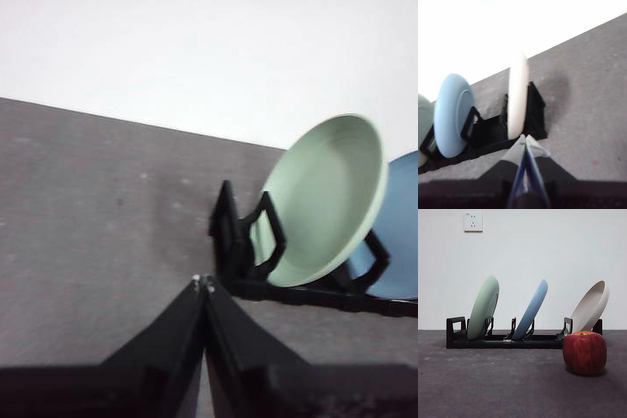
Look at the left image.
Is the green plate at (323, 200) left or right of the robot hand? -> right
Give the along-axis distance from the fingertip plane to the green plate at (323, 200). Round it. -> 12in
